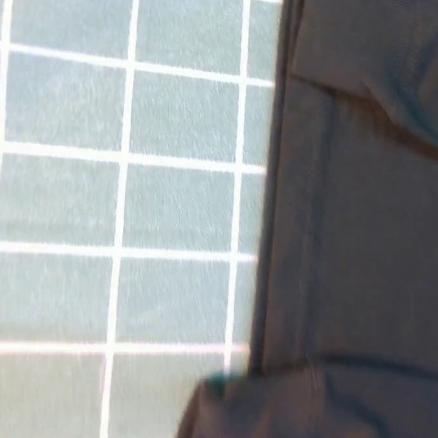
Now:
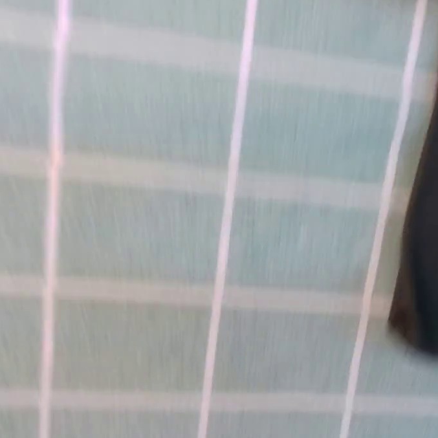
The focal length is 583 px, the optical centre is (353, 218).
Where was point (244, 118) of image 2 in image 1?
out of view
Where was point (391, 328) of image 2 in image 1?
out of view
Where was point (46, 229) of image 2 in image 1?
out of view
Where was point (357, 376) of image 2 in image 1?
out of view
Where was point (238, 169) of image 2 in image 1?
out of view
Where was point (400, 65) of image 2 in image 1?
out of view
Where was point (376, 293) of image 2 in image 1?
out of view
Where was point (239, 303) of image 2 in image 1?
out of view
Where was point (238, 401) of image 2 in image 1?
out of view
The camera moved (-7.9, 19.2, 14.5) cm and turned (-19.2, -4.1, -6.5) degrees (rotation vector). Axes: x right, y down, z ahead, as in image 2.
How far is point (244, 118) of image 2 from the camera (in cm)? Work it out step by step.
Same point in image 1: out of view, so can't triangulate
Depth ~ 17.0 cm
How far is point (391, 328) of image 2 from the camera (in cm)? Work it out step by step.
Same point in image 1: out of view, so can't triangulate
Depth ~ 20.0 cm
